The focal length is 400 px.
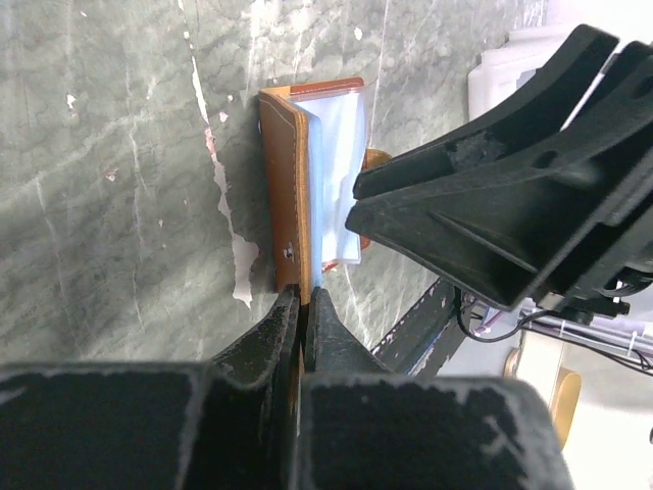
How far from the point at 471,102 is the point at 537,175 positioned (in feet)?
0.901

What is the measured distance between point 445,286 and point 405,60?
0.232 m

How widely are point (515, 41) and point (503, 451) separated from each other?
0.501 m

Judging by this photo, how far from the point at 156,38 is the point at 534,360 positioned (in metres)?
0.923

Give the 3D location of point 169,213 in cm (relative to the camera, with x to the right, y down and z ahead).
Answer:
(-6.2, -1.3, 15.9)

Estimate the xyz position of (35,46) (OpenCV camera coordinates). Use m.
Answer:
(-0.084, -0.059, 0.115)

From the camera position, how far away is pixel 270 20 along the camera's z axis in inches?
7.09

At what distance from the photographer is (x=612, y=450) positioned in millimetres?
878

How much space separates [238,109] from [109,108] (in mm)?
56

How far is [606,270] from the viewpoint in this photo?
15.2 centimetres

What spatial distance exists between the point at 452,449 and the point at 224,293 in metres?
0.167

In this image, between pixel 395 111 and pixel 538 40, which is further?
pixel 538 40

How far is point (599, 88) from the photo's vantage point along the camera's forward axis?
0.159 m

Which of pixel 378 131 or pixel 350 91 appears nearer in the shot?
pixel 350 91

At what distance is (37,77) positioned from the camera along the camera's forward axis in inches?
4.59

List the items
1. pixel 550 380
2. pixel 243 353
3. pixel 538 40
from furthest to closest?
1. pixel 550 380
2. pixel 538 40
3. pixel 243 353

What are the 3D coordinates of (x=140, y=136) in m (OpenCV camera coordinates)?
(-0.067, -0.040, 0.144)

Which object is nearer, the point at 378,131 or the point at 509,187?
the point at 509,187

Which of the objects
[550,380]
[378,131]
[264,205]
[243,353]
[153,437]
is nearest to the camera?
[153,437]

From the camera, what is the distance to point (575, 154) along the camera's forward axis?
12.7 centimetres

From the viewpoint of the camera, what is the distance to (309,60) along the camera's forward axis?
20.4 cm

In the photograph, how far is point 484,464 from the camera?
3.2 centimetres

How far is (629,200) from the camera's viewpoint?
0.128m
